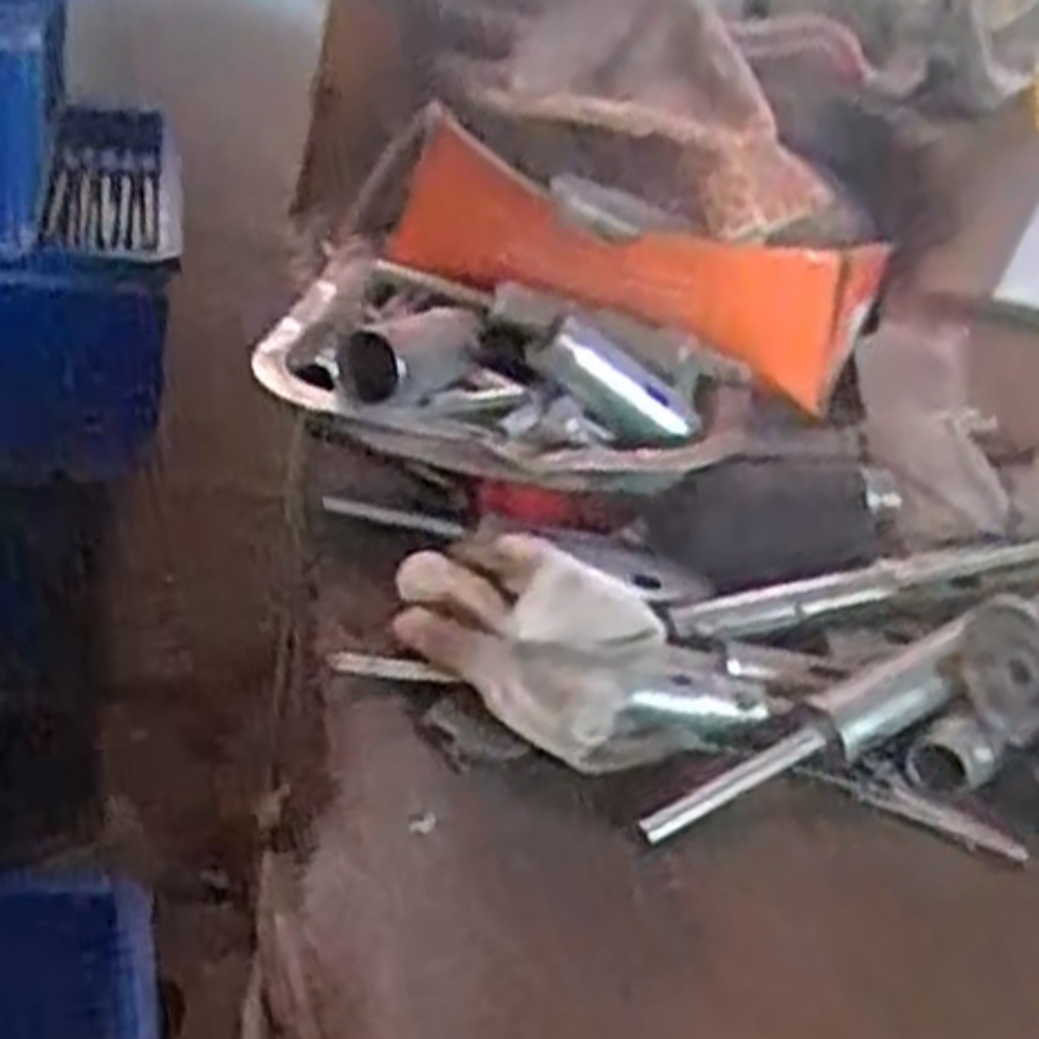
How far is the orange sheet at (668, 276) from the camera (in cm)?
63.4
